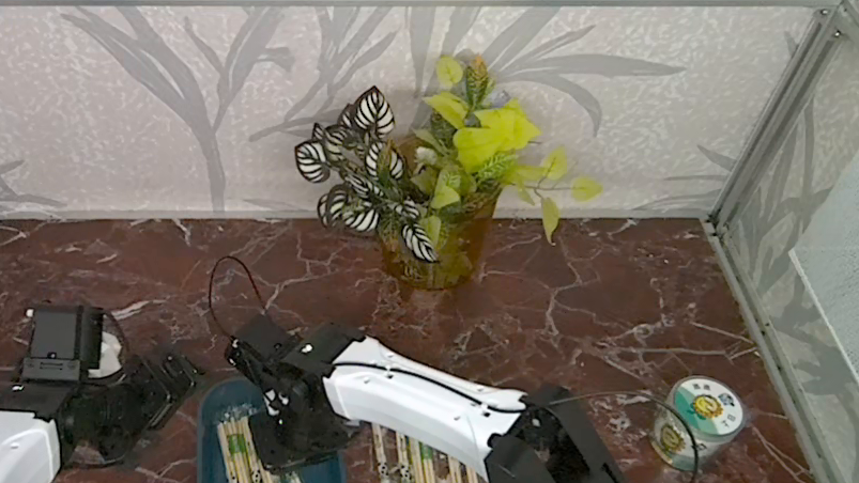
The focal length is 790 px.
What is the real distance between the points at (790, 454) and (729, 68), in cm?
51.9
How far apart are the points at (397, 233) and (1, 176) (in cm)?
64.1
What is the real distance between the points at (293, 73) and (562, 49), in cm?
36.2
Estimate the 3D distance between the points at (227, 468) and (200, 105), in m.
0.510
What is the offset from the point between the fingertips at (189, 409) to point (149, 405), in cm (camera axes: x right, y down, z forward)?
-2.5, -1.9, -9.6
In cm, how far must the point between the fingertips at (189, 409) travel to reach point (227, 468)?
11.2
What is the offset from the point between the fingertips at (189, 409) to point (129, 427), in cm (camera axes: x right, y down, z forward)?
-4.1, 0.0, -11.1
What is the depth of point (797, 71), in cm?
104.7
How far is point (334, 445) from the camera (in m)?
0.876
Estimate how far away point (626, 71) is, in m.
1.080
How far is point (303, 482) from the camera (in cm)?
93.5
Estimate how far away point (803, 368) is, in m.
1.094
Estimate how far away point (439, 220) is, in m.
0.957
